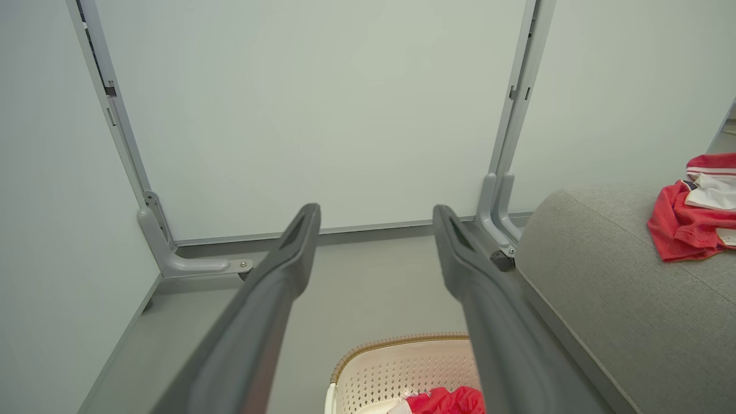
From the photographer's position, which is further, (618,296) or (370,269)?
(370,269)

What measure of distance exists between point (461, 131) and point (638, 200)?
42.8 centimetres

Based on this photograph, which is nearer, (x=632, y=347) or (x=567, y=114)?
(x=632, y=347)

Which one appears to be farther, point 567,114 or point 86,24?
point 567,114

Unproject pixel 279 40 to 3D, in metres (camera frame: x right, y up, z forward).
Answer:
(-0.193, 0.346, 0.606)

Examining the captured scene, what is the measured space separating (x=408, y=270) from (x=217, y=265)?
51.1 cm

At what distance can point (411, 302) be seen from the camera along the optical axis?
71.8cm

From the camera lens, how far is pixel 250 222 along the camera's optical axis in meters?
0.797

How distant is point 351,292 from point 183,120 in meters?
0.584

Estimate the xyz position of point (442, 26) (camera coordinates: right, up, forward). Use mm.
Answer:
(176, 410, 662)

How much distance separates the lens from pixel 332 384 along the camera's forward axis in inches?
15.30

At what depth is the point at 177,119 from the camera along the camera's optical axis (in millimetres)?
636

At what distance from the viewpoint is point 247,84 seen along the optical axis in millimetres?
634

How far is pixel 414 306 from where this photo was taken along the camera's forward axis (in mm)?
709

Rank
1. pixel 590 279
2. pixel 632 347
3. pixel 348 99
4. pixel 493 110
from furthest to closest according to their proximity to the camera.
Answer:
pixel 493 110 > pixel 348 99 > pixel 590 279 > pixel 632 347

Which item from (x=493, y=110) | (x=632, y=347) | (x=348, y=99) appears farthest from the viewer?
(x=493, y=110)

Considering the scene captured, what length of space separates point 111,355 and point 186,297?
0.236 metres

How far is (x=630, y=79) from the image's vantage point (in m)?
0.822

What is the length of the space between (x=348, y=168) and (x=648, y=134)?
1045 millimetres

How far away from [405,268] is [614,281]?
0.485 m

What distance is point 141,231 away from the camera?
596mm

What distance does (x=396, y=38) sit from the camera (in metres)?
0.653

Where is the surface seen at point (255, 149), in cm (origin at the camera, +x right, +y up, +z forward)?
(-28.3, 12.5, 70.5)
